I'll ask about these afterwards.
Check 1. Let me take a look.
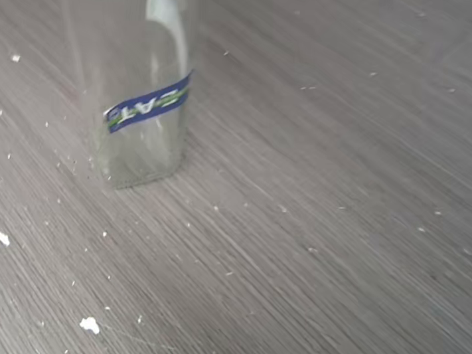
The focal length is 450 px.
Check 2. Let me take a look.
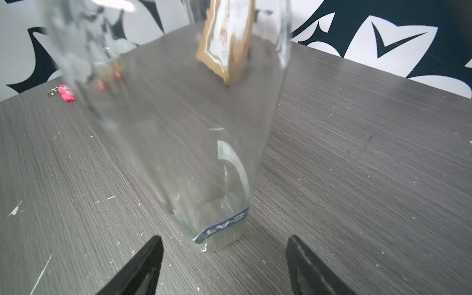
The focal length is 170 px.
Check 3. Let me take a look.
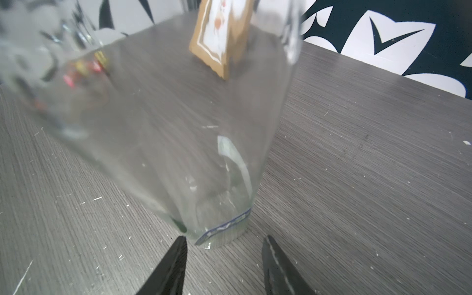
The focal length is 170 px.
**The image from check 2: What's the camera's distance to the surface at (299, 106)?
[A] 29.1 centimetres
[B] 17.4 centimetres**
A

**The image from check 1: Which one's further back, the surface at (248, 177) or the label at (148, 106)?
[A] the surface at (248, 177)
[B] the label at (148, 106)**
A

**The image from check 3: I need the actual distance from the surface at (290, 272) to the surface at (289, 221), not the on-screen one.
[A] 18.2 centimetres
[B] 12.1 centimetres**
B

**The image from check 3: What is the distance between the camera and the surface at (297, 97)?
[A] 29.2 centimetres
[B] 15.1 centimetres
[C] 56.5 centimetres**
A

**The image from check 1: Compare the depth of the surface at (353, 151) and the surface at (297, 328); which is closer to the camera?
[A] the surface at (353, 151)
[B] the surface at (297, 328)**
B

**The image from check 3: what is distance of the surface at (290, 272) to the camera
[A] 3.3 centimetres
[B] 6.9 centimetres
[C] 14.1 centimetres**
B

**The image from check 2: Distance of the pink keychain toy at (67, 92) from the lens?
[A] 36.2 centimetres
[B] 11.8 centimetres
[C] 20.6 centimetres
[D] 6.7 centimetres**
A

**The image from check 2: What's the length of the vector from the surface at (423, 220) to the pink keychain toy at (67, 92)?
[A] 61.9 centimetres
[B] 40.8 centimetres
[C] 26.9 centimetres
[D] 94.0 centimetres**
A

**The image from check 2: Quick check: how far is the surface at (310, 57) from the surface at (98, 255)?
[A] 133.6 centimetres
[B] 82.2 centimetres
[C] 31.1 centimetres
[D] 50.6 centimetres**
D

